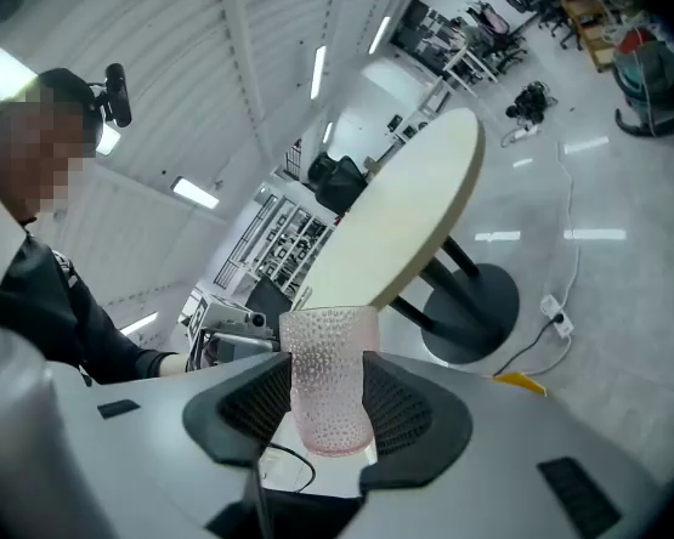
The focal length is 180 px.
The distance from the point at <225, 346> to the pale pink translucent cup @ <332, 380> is 0.4 ft.
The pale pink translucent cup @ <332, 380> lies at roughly 0.3 ft from the camera.
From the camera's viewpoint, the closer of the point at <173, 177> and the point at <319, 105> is the point at <173, 177>.
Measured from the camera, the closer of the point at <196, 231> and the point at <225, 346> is the point at <225, 346>.
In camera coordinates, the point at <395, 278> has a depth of 0.8 ft.
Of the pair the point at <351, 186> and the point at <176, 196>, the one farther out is the point at <176, 196>.
